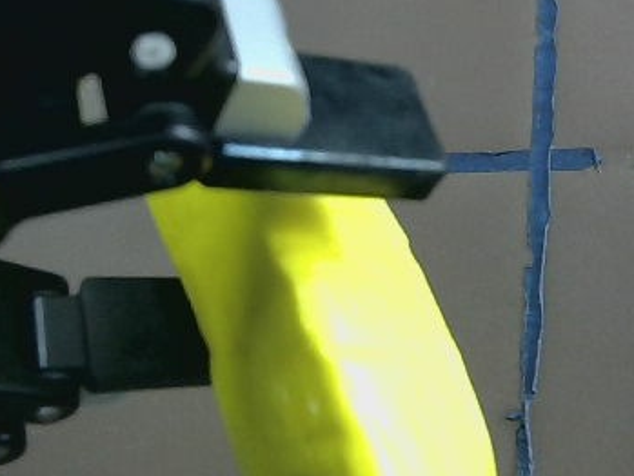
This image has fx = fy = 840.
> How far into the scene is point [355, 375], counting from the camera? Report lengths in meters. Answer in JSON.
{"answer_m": 0.116}
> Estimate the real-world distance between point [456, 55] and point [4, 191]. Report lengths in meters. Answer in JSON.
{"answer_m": 0.332}
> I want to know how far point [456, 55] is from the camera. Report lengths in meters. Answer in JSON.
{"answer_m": 0.405}
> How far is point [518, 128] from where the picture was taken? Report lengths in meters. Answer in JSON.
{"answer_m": 0.381}
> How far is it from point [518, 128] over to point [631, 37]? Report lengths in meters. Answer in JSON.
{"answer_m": 0.062}
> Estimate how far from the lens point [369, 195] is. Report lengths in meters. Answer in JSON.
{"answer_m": 0.118}
